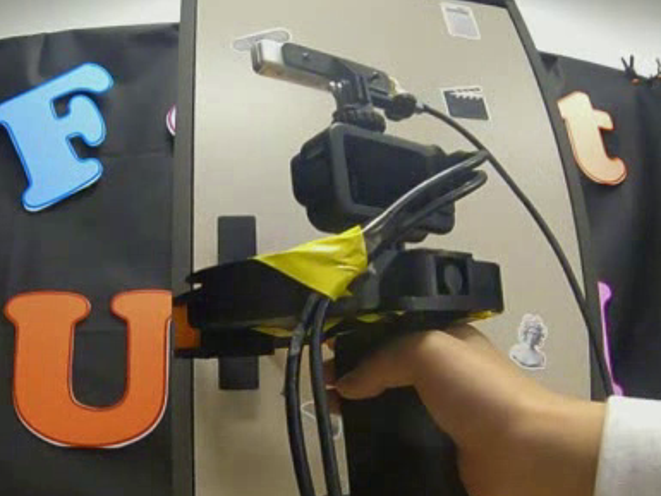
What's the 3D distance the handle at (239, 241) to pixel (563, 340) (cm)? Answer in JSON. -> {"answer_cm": 30.8}
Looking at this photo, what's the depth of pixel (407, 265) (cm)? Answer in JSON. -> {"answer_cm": 24.1}
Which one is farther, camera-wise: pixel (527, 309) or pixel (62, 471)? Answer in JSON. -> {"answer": "pixel (62, 471)"}
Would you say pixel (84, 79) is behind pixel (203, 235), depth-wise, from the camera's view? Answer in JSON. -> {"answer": true}
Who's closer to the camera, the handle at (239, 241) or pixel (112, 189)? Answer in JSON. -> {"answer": "handle at (239, 241)"}
